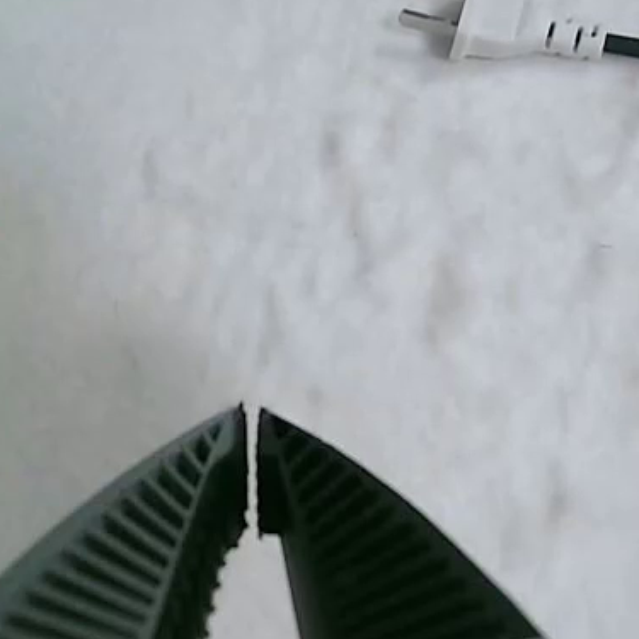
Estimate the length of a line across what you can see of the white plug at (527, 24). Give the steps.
True span ~ 5.2 cm
Edges: (402, 10), (605, 33)
Span in pixels = sqrt((605 - 402)**2 + (33 - 10)**2) = 204 px
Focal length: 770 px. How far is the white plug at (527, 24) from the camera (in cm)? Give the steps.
Depth = focal length * true span / span in pixels = 770 * 5.2 / 204 = 19.6 cm
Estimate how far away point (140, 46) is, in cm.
22.5
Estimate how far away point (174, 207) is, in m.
0.208
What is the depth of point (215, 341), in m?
0.195
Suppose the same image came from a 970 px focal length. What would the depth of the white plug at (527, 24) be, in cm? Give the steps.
Depth = focal length * true span / span in pixels = 970 * 5.2 / 204 = 24.7 cm
